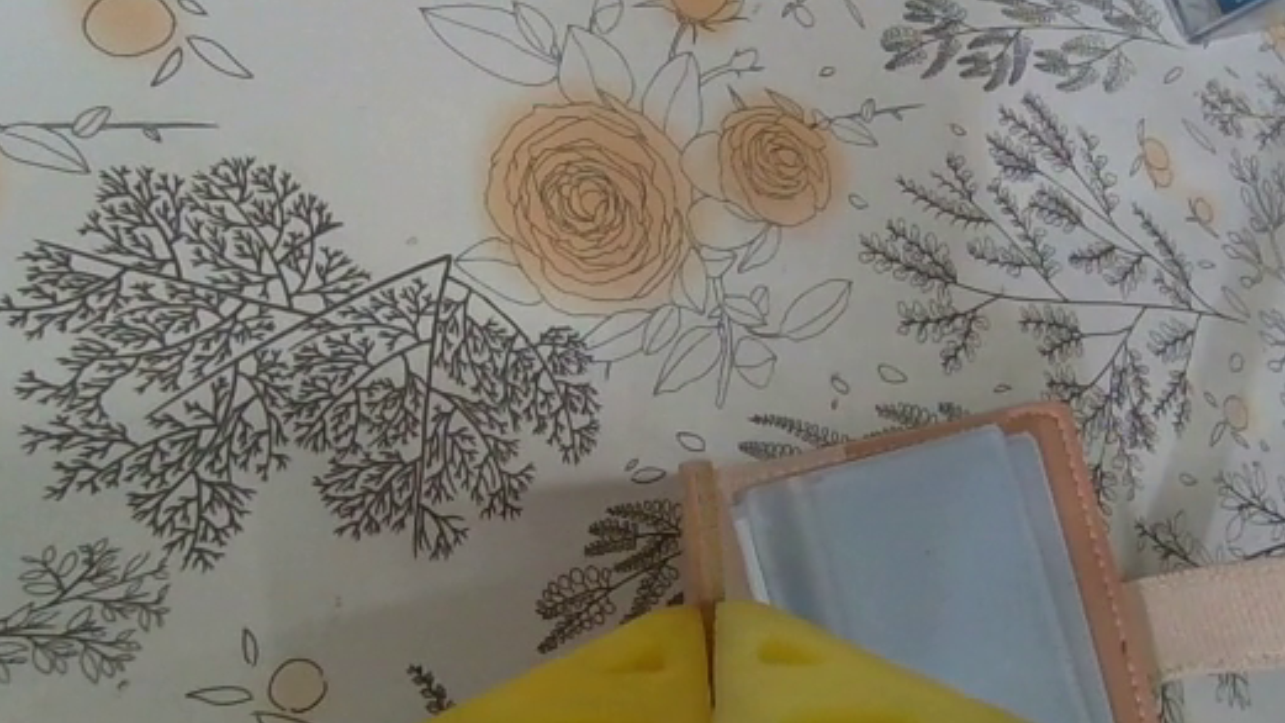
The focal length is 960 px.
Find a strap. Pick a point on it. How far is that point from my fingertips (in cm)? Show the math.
Where the fingertips would meet: pixel (715, 657), depth ≈ 9.4 cm
Strap: pixel (1261, 613), depth ≈ 18.0 cm
Forward = object depth − fingertip depth = 18.0 − 9.4 = 8.6 cm
Right of the fingertips ≈ 10.5 cm
Down from the fingertips ≈ 2.4 cm
Total distance = √(forward² + right² + down²) = √(8.6² + 10.5² + 2.4²) = 13.8 cm
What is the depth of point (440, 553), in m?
0.146
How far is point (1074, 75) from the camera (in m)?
0.247
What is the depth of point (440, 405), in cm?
15.2
